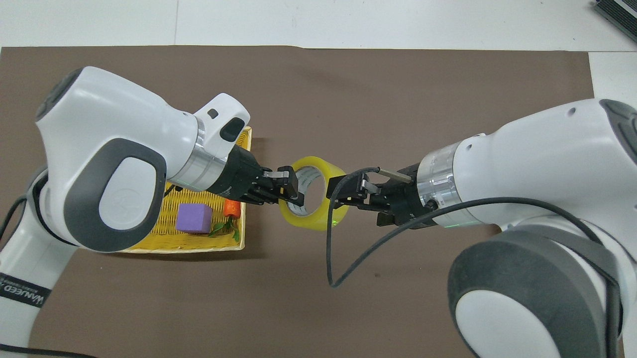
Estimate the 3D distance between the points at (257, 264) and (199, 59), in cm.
57.1
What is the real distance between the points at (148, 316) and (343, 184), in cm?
66.6
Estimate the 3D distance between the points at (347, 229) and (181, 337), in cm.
47.7
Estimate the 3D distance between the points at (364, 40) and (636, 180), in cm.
81.4
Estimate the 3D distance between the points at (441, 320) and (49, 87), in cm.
118.5
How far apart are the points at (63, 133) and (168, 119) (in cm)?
9.6
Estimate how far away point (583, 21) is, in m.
0.959
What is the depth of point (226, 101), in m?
0.436
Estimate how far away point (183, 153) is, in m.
0.388
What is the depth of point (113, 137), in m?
0.334
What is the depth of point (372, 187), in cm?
42.5
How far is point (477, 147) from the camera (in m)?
0.317
